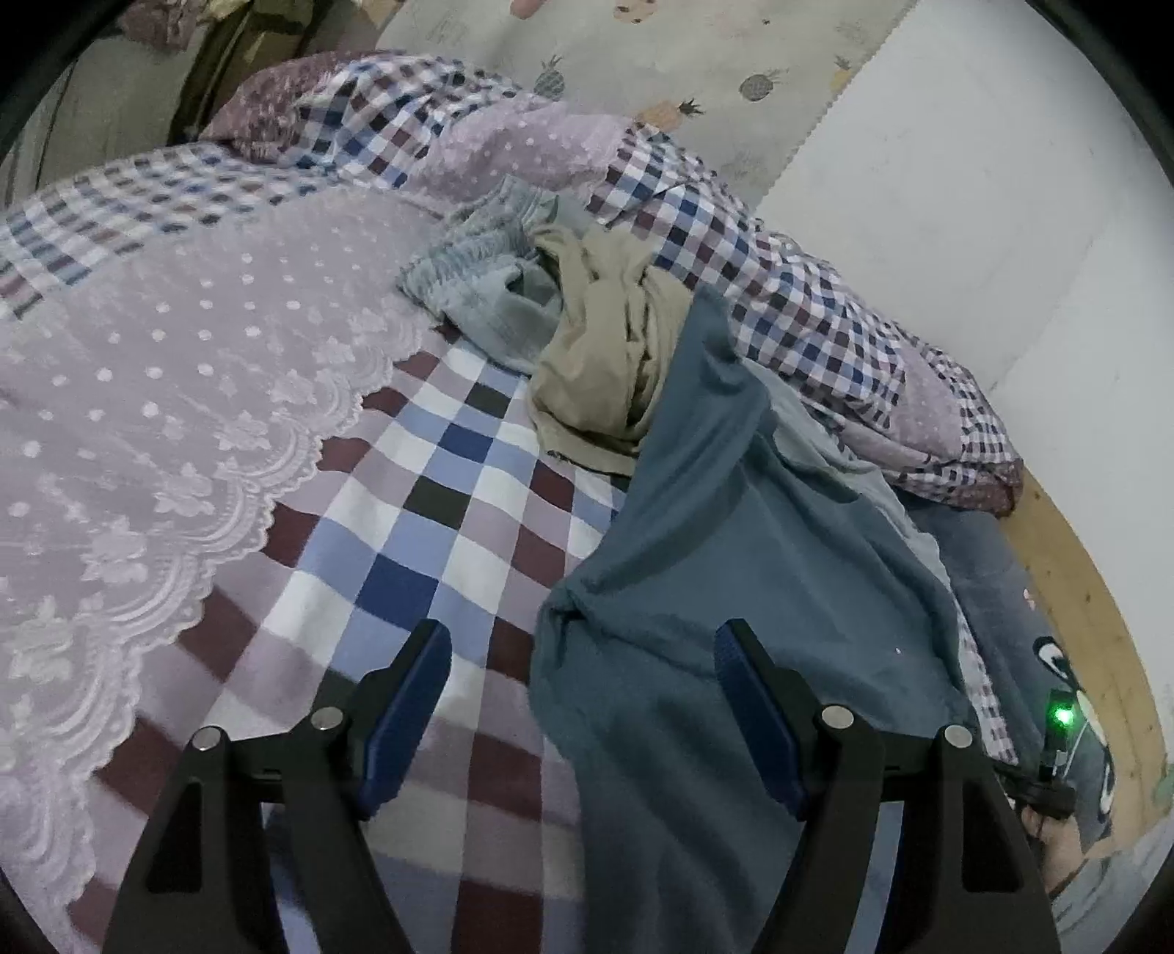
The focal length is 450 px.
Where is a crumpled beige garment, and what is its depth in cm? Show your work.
Location: (602, 353)
Endpoints: (545, 347), (674, 351)
Size in pixels = sqrt((674 - 545)^2 + (351 - 347)^2) = 129 px
Actual size: about 7.9 cm
Distance from the camera = focal length * actual size / size in pixels = 450 * 7.9 / 129 = 27.6 cm
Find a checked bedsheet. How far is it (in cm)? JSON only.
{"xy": [434, 514], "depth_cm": 17.5}
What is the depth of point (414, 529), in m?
0.165
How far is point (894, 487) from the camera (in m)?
0.852
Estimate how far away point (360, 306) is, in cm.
25.0
